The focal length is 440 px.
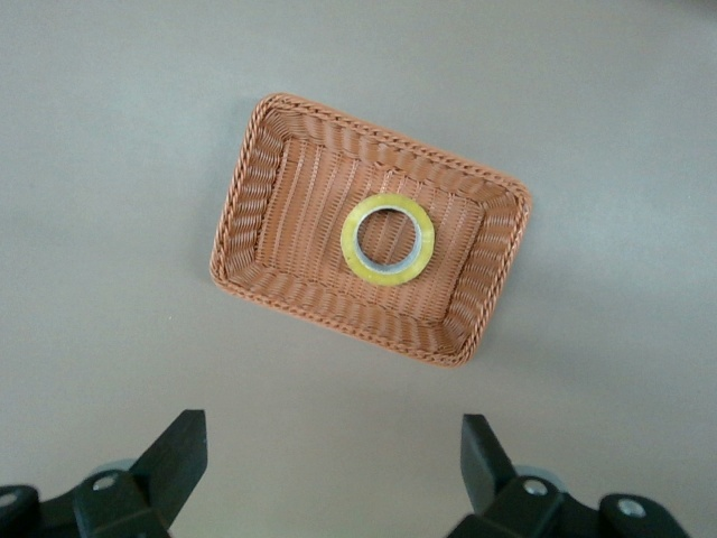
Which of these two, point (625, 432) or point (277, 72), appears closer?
point (277, 72)

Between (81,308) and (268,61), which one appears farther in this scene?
(81,308)

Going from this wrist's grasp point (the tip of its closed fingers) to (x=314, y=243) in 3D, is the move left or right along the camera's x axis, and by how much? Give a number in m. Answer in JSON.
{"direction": "left", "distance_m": 0.053}

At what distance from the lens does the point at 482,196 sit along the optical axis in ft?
1.795

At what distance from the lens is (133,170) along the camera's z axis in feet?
1.864

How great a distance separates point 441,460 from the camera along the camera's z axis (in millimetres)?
638

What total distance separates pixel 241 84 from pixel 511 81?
0.342 m

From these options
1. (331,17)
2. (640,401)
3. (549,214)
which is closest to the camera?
(331,17)

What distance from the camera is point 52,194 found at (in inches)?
22.60

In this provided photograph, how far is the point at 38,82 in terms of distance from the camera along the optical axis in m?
0.549

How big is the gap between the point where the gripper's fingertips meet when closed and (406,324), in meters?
0.423

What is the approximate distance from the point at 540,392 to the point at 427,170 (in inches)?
13.97

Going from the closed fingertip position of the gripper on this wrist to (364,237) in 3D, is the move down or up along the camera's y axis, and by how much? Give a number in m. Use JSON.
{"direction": "up", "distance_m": 0.111}

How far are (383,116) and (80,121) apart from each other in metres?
0.393

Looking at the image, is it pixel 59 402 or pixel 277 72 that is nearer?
pixel 277 72

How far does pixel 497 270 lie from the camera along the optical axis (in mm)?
523

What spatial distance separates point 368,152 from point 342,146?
34 mm

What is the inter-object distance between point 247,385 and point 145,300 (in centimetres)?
18.4

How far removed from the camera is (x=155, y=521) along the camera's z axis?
0.086 meters

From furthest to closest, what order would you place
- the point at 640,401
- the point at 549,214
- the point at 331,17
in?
the point at 640,401, the point at 549,214, the point at 331,17

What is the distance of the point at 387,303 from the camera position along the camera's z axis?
590mm

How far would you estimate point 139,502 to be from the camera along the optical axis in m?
0.100

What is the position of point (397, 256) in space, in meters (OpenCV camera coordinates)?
(0.047, -0.023, 0.578)

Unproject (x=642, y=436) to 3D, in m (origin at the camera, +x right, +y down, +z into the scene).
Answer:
(0.411, 0.238, 0.630)

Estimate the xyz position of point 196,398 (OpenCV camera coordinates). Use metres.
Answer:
(-0.239, 0.180, 0.624)

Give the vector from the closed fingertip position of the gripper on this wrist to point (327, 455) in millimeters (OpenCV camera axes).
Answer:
(-40, 206, 474)

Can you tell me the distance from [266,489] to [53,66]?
0.645 m
